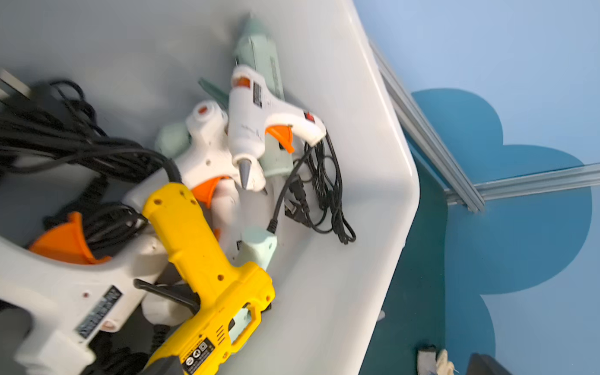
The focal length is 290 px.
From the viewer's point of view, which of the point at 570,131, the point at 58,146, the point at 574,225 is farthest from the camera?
the point at 574,225

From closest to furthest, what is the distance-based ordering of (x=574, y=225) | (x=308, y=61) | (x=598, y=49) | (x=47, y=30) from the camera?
(x=47, y=30)
(x=308, y=61)
(x=598, y=49)
(x=574, y=225)

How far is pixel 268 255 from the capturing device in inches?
9.88

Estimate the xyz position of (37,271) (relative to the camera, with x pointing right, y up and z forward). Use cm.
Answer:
(-12.8, -3.9, 15.6)

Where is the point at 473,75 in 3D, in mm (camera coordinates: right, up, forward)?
(286, 171, 453)

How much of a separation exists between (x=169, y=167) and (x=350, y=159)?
225 millimetres

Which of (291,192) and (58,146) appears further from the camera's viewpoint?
(291,192)

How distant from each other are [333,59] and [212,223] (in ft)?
0.667

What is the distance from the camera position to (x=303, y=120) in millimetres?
294

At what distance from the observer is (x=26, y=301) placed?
15.1 centimetres

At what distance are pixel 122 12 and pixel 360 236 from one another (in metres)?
0.267

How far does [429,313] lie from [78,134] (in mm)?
659

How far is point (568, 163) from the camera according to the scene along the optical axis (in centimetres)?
58.6

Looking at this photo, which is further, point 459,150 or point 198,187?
point 459,150

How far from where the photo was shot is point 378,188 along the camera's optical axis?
366 mm

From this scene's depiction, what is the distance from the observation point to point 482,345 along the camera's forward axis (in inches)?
24.84

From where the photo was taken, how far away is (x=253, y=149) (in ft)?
0.759

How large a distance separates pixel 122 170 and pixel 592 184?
0.851 metres

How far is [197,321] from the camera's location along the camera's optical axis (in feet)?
0.621

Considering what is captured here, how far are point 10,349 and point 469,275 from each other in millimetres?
799

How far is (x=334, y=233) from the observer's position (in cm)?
34.3

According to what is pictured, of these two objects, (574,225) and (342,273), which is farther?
(574,225)

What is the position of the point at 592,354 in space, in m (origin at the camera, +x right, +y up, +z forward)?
(0.572, -0.304, 0.502)
